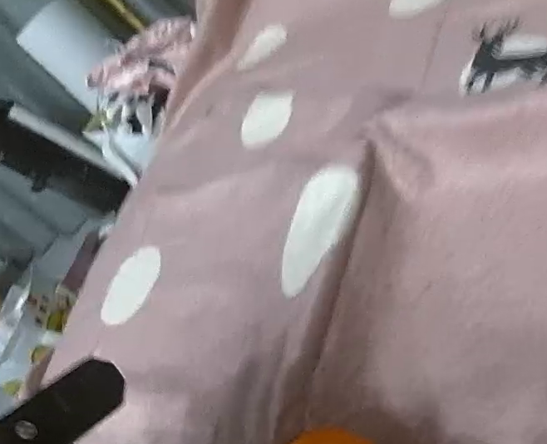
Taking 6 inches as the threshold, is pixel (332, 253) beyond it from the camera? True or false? true
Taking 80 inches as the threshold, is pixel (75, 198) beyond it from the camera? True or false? false
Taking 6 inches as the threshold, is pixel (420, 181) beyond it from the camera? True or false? true
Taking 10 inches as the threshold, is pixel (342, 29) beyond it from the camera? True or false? true
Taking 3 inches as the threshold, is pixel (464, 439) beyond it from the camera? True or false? true
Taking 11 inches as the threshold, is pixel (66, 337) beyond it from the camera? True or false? true
